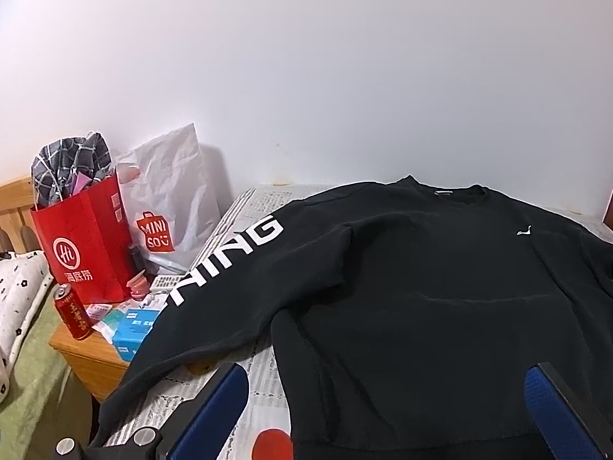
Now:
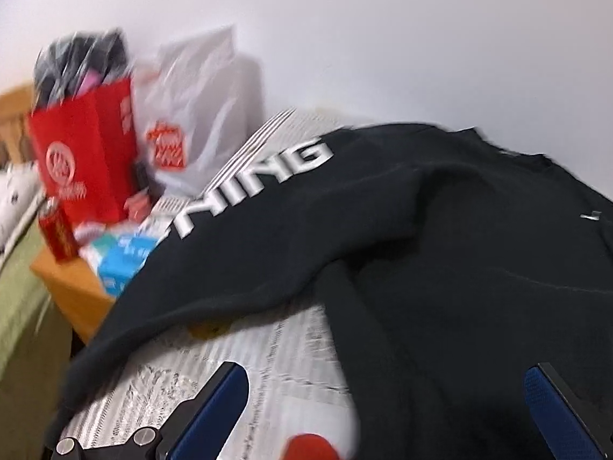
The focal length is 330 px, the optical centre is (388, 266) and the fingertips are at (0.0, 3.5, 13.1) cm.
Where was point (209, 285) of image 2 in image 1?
[199, 337]
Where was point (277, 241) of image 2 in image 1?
[245, 300]
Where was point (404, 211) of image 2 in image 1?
[334, 265]
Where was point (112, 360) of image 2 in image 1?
[136, 394]
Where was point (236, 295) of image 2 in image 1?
[218, 341]
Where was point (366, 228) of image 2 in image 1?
[305, 282]
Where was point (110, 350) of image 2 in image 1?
[133, 386]
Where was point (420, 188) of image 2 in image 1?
[349, 244]
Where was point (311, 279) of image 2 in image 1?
[267, 324]
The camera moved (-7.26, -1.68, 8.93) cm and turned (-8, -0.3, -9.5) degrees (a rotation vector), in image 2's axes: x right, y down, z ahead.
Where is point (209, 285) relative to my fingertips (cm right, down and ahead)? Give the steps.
In image 1: (199, 337)
Lens distortion: too large to triangulate
Depth: about 24.6 cm
Right of the camera: about -14.9 cm
Down from the camera: about 1.6 cm
Offset = (right, down, depth) - fingertips = (-14.9, 1.6, 24.6) - (0.0, 3.5, 13.1) = (-14.9, -1.9, 11.5) cm
Between the fingers? no
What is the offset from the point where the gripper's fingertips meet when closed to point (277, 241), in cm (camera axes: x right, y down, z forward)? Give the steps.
In image 1: (245, 300)
Lens distortion: too large to triangulate
Depth: about 29.8 cm
Right of the camera: about -10.4 cm
Down from the camera: about -2.3 cm
Offset = (right, down, depth) - fingertips = (-10.4, -2.3, 29.8) - (0.0, 3.5, 13.1) = (-10.4, -5.8, 16.7) cm
Between the fingers? no
